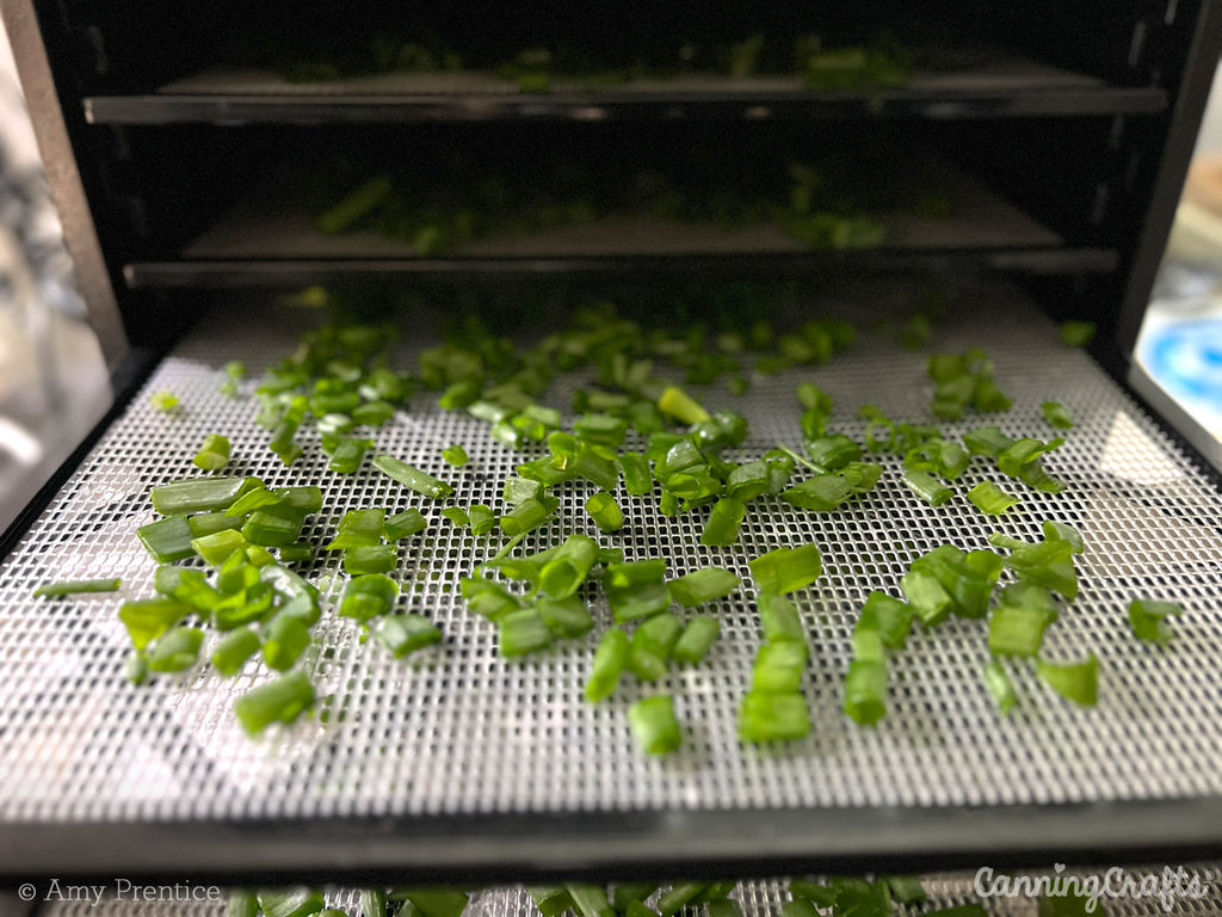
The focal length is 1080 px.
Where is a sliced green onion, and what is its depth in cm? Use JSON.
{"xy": [78, 588], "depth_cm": 26.8}
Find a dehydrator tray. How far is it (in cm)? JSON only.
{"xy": [627, 97], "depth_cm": 32.9}
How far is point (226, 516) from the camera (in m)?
0.294
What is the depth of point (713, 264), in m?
0.368
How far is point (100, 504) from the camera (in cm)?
29.8
